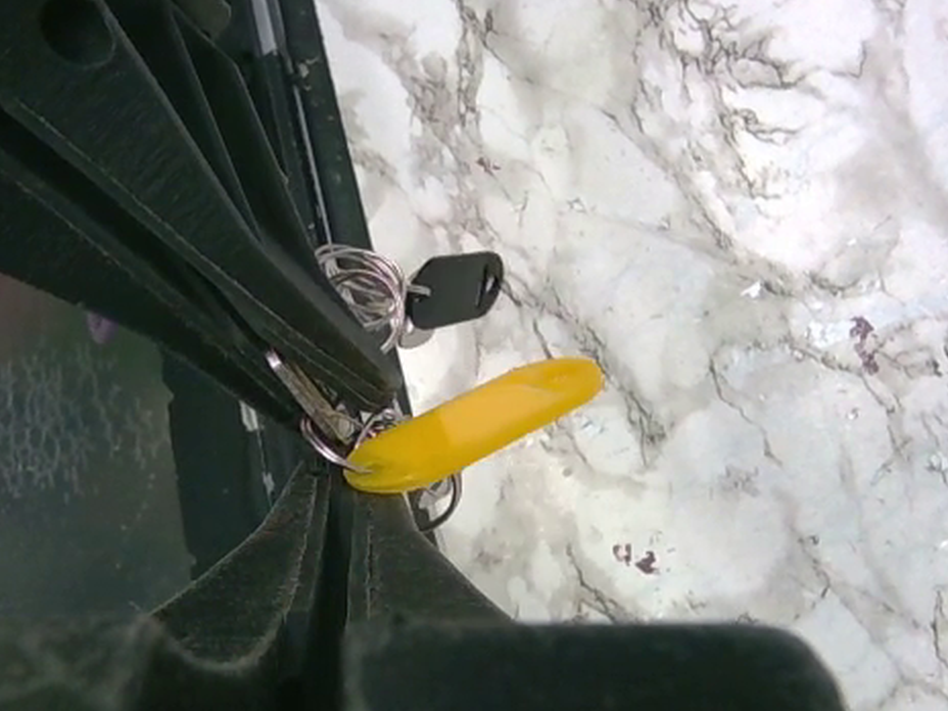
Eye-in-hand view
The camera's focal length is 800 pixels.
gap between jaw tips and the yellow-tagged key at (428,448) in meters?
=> 0.023
